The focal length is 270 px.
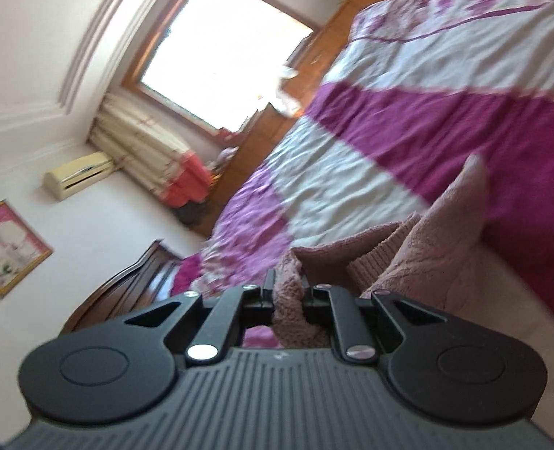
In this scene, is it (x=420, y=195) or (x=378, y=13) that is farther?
(x=378, y=13)

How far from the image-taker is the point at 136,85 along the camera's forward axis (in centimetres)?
239.6

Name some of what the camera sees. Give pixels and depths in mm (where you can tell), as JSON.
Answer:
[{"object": "bed", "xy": [351, 174], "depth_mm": 550}, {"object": "pink knitted garment", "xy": [435, 250]}]

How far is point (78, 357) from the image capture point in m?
0.046

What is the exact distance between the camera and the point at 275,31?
2.189 m

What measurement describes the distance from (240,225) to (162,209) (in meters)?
1.721

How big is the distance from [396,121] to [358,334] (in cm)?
51.6

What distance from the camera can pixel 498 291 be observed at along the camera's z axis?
0.526ft

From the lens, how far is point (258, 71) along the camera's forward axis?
94.06 inches

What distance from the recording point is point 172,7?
76.74 inches

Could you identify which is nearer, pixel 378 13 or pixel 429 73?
pixel 429 73

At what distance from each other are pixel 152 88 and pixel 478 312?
10.504 ft

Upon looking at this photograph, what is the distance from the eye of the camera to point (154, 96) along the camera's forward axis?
244.5cm

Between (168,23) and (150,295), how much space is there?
2.652 metres

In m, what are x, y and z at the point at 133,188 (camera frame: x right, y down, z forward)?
(-1.497, -0.366, 2.518)

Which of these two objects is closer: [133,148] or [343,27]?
[343,27]

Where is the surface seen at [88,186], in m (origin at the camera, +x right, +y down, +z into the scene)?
(-1.766, -0.332, 2.075)

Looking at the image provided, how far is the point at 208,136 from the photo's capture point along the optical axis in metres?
2.604
